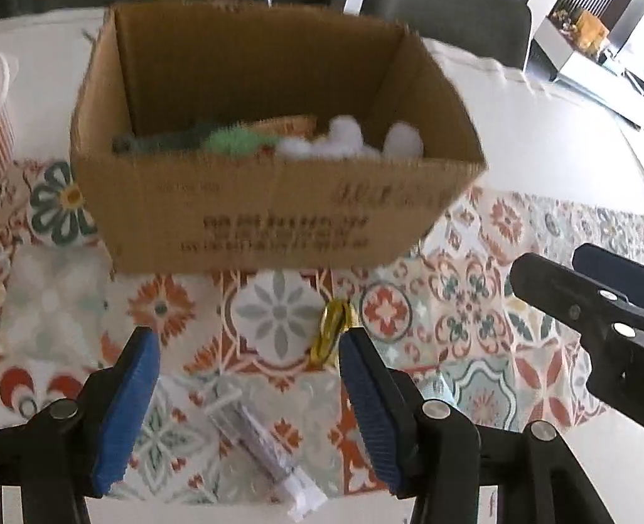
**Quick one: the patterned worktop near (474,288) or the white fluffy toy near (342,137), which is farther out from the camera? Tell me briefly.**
The patterned worktop sits farther back.

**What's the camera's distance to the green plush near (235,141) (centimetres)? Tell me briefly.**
Its depth is about 24.1 cm.

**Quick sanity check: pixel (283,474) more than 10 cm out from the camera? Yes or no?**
Yes

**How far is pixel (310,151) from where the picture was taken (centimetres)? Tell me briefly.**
It's roughly 25.1 cm from the lens.

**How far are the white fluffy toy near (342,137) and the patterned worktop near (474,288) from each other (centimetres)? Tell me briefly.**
roughly 21.2 cm

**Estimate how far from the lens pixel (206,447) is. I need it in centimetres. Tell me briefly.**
Around 24.8 cm.

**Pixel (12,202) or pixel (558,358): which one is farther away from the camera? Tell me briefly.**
My answer is pixel (558,358).

